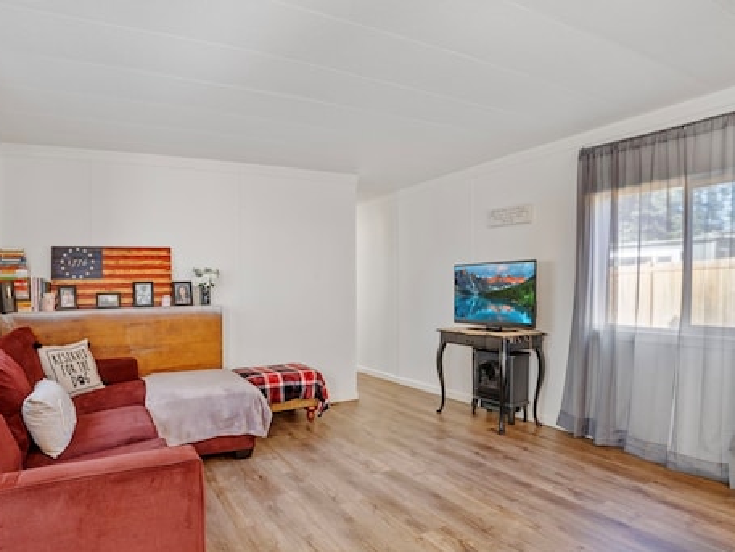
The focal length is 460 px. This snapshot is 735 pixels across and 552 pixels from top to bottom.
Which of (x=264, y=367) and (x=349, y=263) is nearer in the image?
(x=264, y=367)

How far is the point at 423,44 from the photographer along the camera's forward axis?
7.87 ft

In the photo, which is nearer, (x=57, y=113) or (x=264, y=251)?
(x=57, y=113)

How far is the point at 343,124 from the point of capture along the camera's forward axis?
138 inches

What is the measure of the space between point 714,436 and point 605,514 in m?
1.13

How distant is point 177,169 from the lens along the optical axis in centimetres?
424

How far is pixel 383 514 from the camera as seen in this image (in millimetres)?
2526

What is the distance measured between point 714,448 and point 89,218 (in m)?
5.06

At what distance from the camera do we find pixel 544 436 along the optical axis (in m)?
3.98

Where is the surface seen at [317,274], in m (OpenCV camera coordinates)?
(-0.58, -0.01, 4.99)

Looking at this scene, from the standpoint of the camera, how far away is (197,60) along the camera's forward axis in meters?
2.40

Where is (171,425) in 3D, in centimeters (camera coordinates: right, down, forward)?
(-134, 102, 292)

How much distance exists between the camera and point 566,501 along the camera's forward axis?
110 inches

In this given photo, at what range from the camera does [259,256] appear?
4.64 meters

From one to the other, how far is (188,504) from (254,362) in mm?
3123

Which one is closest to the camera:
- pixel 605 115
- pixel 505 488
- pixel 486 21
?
pixel 486 21

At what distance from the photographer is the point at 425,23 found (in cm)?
221

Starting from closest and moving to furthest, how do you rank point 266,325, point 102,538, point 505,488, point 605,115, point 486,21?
point 102,538
point 486,21
point 505,488
point 605,115
point 266,325

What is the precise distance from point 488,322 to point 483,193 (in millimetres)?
1358

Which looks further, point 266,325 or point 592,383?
point 266,325

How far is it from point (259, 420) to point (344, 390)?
1.88 meters

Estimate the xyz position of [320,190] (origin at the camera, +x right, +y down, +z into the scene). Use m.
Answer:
(-0.54, -0.93, 5.03)

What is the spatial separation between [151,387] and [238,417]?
27.4 inches
